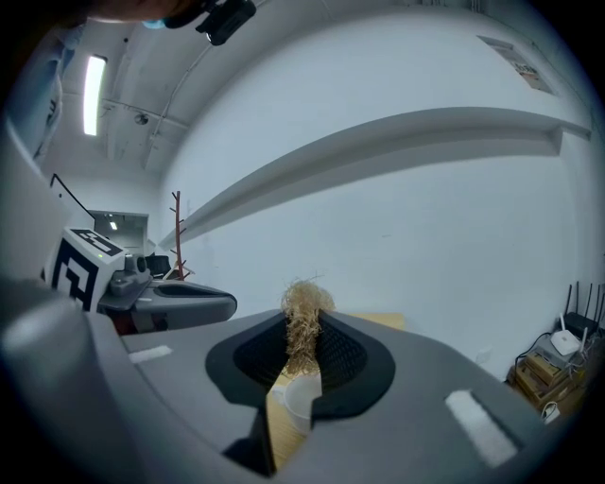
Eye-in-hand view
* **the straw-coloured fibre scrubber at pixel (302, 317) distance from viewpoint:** 9.2cm
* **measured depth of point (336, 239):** 63.0cm
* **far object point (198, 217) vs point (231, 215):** Point (198, 217)
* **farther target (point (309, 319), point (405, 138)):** Point (405, 138)
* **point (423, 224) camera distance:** 45.5cm
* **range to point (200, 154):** 100.8cm
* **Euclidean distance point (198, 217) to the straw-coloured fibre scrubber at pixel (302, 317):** 150.1cm
